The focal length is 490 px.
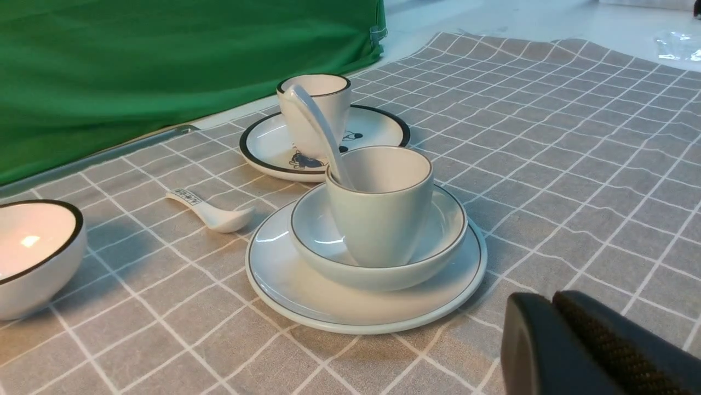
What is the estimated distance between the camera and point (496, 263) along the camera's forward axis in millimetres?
382

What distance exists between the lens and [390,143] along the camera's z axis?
557mm

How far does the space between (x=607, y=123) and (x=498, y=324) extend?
15.43 inches

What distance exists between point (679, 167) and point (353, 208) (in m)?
0.38

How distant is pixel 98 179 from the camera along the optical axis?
527mm

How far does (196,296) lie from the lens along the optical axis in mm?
361

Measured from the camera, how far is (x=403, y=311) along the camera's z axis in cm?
32.6

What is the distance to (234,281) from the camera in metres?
0.37

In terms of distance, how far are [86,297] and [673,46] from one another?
977 millimetres

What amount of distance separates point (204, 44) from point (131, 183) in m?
0.23

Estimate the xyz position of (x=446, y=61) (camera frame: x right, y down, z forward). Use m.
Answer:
(0.163, -0.247, 0.860)

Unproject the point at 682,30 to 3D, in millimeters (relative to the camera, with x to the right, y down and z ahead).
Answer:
(631, -330, 945)

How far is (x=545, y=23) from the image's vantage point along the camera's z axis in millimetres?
1074

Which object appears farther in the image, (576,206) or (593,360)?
(576,206)

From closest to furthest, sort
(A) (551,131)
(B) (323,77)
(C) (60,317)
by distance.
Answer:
(C) (60,317) → (B) (323,77) → (A) (551,131)

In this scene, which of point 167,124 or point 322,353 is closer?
point 322,353

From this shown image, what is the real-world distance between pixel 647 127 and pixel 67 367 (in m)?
0.63

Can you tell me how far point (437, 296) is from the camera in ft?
1.11

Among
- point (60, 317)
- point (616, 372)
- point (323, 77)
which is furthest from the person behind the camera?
point (323, 77)

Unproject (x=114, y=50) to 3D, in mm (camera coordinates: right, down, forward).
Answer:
(-274, -176, 573)

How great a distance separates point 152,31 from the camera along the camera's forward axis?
59.8cm

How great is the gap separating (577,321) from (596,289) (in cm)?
28.7

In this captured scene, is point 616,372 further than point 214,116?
No
